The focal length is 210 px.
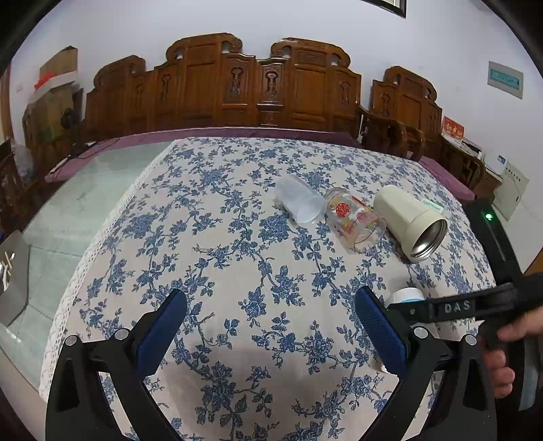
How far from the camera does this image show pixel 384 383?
15.5 cm

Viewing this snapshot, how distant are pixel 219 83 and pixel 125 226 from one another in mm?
1188

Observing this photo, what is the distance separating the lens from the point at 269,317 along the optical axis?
217mm

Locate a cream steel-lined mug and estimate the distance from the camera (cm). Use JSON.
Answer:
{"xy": [412, 222], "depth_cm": 26.2}

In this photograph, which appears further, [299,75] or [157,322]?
[299,75]

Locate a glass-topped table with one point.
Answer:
(85,204)

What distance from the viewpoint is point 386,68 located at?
3.215ft

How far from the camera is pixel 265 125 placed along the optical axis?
1.197 m

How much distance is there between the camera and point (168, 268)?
0.252 metres

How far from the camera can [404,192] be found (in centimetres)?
31.3

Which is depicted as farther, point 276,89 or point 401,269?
point 276,89

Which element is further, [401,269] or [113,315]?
[401,269]

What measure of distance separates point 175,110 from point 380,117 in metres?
1.242

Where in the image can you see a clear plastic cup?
(299,204)

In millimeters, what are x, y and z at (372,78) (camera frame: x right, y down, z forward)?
(710, -1065, 1047)

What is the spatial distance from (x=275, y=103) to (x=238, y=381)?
1353 millimetres

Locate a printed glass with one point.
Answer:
(356,221)

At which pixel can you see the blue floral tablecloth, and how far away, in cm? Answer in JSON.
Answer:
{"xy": [210, 237], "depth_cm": 30.1}

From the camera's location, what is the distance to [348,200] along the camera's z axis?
303 mm

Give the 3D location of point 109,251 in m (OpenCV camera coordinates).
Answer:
(-0.256, 0.033, 0.257)

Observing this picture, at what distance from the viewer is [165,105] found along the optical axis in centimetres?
108.0

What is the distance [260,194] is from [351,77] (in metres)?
1.262
